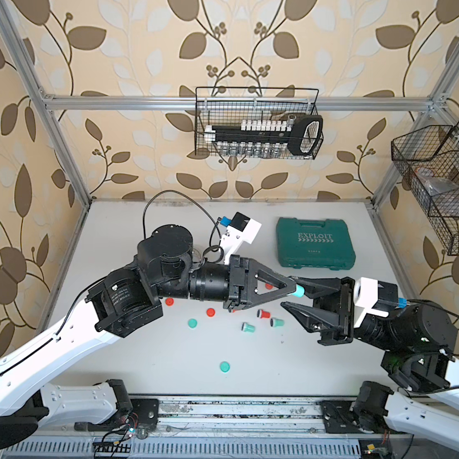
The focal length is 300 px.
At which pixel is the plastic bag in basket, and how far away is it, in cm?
(447, 195), 70.7 cm
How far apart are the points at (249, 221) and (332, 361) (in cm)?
59.4
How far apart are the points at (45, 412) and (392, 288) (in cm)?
53.8
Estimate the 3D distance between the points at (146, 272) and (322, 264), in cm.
74.8
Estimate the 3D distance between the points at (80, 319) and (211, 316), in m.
0.57
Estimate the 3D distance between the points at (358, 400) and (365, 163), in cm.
80.0
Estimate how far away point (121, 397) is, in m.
0.66
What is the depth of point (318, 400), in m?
0.79
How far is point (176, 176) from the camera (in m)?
1.18
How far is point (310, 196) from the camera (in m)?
1.25
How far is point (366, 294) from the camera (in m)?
0.39
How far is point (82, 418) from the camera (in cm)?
58.6
